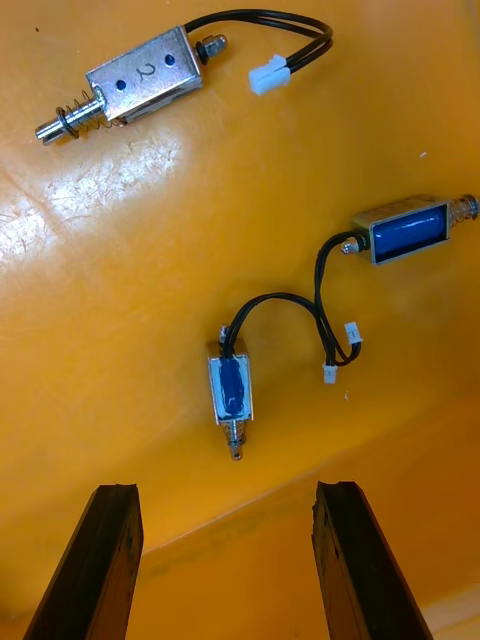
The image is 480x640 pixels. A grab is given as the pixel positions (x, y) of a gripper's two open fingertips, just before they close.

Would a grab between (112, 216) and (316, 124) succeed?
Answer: No

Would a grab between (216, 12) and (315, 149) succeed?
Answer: Yes

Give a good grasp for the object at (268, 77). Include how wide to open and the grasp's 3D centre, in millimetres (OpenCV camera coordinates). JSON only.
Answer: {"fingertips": [[252, 30], [302, 122]], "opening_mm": 28, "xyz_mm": [14, -68, 114]}

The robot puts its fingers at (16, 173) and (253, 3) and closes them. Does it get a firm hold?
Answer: No

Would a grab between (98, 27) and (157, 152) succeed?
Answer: Yes

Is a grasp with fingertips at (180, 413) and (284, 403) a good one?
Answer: Yes

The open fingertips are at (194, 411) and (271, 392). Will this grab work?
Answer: Yes

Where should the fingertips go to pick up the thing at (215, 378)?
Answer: [[186, 402], [277, 389]]

